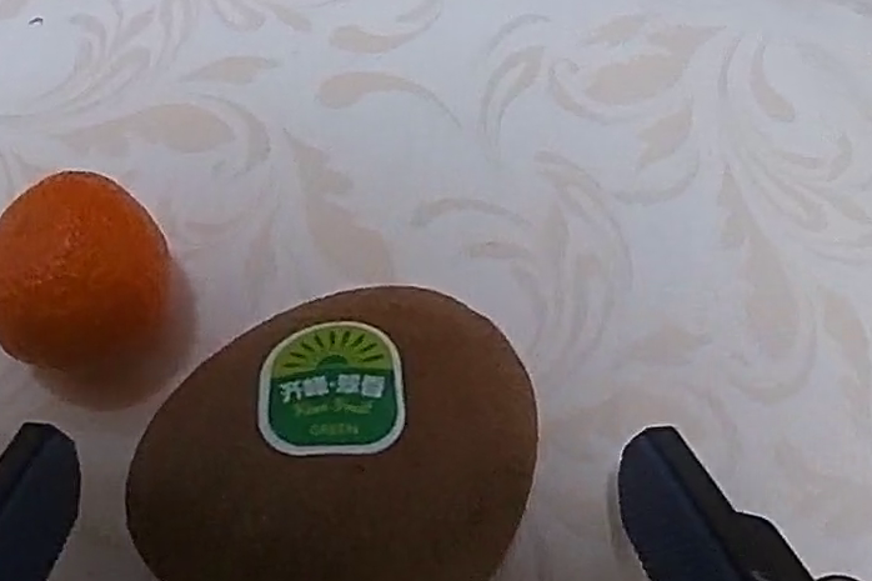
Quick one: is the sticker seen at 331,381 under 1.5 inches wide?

Yes

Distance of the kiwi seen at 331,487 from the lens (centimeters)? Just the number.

8.8

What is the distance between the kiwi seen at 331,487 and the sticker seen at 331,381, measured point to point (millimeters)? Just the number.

14

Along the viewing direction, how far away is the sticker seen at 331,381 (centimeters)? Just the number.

9.6

